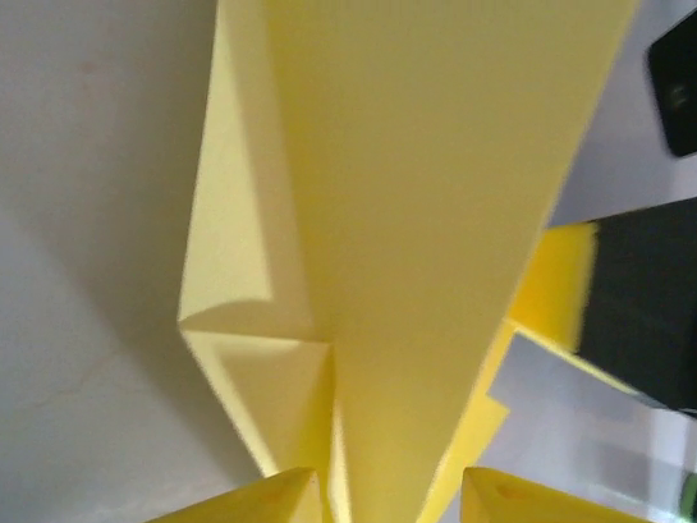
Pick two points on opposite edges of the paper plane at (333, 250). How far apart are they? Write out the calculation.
Physical size ≈ 6.8 cm
Edge pixels: (194, 201), (507, 312)
Apparent size = √((507 - 194)² + (312 - 201)²) = 332 px
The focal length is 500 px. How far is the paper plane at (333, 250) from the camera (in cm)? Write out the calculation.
Depth = focal length · physical size / apparent size = 500 · 6.8 / 332 = 10.2 cm
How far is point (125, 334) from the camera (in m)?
0.099
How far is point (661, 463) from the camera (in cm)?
40.1
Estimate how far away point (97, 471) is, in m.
0.099
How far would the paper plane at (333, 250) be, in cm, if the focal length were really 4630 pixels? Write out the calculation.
Depth = focal length · physical size / apparent size = 4630 · 6.8 / 332 = 94.8 cm
